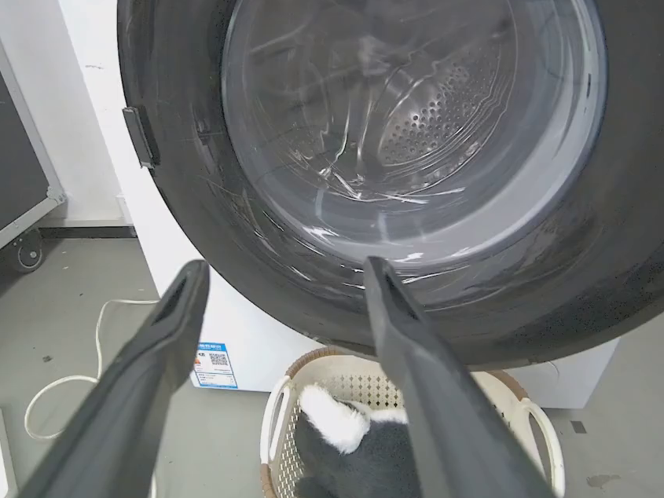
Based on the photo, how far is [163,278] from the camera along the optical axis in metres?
0.498

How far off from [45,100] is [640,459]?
4.636 ft

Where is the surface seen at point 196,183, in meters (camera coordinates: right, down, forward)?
(-0.140, -0.067, 0.383)

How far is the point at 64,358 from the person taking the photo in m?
0.745

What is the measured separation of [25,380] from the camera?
699 millimetres

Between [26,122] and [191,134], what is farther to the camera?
[26,122]

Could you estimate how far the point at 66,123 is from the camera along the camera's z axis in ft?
3.143

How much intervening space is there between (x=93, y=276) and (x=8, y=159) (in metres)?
0.365

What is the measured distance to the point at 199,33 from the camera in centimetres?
32.9

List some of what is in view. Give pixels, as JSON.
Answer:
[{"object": "white washing machine", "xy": [167, 232]}, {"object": "washing machine door", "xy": [662, 171]}]

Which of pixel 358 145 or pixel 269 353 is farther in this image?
pixel 269 353

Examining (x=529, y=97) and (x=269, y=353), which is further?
(x=269, y=353)

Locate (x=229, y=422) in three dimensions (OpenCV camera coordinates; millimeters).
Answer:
(-167, 282, 605)

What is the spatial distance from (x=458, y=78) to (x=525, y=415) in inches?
14.66

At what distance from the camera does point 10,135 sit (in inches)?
34.93

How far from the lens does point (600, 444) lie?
0.563 metres

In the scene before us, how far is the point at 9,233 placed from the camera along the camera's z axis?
0.892 metres

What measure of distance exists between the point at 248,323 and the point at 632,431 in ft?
1.896
